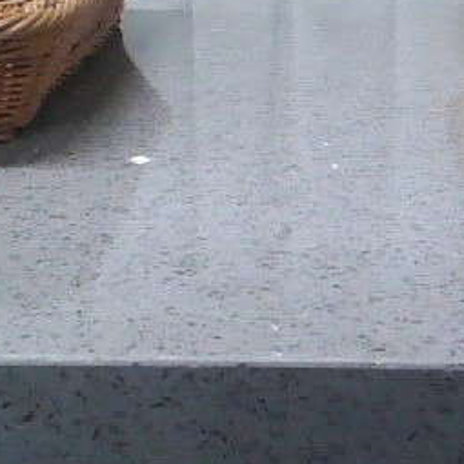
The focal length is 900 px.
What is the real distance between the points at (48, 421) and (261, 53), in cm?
64.3
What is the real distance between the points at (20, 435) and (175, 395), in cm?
4.8
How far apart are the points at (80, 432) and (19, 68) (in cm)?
18.8
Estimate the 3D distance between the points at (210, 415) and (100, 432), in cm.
3.3
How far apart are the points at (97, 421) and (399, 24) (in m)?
0.67
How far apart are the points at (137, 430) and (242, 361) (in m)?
0.04
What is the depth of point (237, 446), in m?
0.26
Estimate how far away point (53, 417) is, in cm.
25.9
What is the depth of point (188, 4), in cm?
84.9
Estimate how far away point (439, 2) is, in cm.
83.5
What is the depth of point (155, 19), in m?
0.85
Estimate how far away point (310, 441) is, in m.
0.26
